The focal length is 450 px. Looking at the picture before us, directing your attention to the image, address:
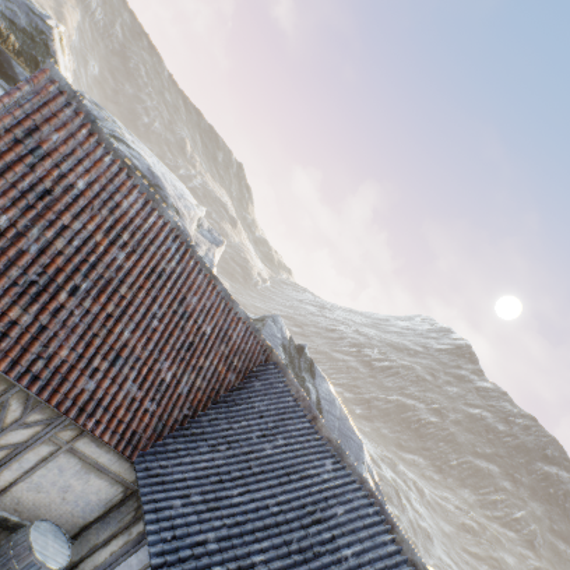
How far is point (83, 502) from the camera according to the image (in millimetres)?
8178

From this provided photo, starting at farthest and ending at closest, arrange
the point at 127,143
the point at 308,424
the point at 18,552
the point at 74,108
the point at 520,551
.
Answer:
1. the point at 520,551
2. the point at 127,143
3. the point at 308,424
4. the point at 74,108
5. the point at 18,552

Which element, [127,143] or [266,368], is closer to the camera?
[266,368]

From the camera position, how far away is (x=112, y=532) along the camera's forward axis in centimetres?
824

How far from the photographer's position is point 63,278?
746 cm

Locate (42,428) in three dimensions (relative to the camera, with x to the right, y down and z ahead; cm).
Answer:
(-387, 232, 726)

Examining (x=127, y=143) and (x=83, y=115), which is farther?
(x=127, y=143)

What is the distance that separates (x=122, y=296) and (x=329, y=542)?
5.57 metres

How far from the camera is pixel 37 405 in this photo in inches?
278

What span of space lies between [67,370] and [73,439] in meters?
1.23

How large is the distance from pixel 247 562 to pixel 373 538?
216 centimetres

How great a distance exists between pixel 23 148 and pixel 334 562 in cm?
799

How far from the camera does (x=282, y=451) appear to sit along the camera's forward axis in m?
8.76

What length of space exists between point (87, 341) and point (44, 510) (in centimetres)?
321

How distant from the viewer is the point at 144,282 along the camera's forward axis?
8788 mm

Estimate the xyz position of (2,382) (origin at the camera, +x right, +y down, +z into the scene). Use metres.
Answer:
(-4.12, 1.44, 6.70)

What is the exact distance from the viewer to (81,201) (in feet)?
26.0

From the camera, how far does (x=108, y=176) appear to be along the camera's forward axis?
8499mm

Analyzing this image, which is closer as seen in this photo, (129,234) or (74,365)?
(74,365)

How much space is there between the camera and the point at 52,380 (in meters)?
7.00

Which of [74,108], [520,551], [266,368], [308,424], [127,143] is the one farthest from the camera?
[520,551]

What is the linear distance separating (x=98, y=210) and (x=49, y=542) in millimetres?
5741

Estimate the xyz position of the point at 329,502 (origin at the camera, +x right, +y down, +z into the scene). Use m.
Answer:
(0.80, 3.90, 7.74)
